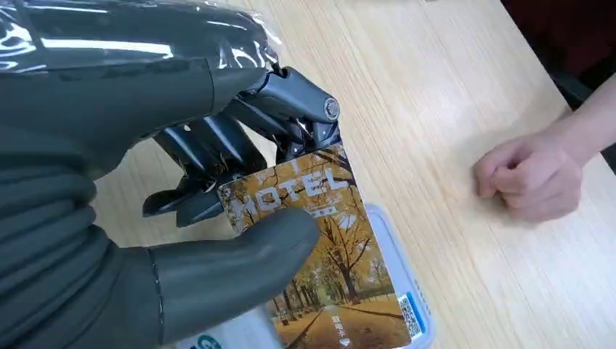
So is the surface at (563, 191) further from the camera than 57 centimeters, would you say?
no
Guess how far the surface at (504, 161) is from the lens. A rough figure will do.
25 centimeters
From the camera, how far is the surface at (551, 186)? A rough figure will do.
23 centimeters
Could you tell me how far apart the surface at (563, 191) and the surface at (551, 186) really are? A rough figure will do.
1 centimeter
